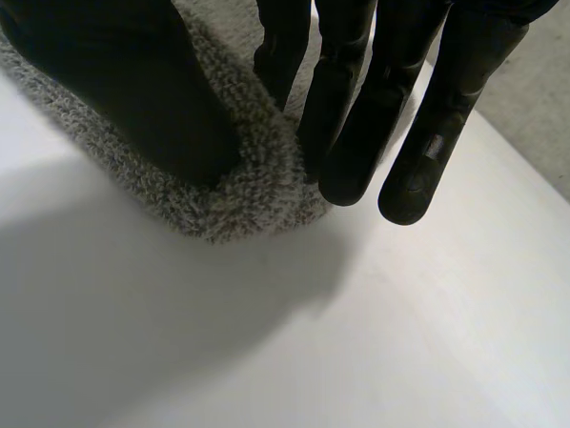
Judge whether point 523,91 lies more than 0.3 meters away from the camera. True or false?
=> true
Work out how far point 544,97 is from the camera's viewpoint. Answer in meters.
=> 0.556 meters
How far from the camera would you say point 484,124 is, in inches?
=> 23.3 inches
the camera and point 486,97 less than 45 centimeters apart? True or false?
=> false
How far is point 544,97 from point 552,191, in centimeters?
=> 14.2 centimeters
